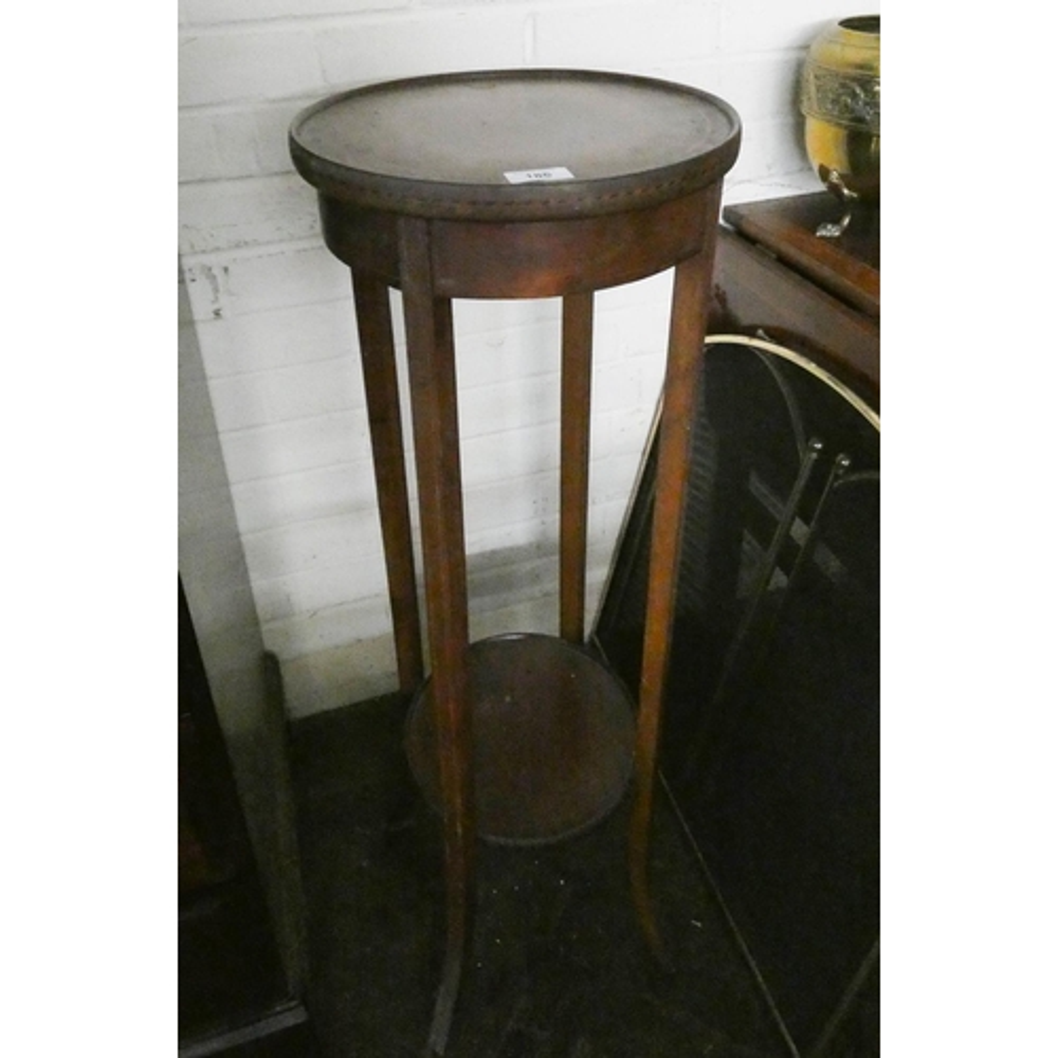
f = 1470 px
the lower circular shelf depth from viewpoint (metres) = 1.57
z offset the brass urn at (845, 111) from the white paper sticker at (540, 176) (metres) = 0.33
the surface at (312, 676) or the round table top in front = round table top
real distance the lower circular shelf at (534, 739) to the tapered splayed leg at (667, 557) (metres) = 0.32
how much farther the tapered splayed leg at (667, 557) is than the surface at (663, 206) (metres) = 0.21
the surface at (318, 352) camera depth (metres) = 1.54
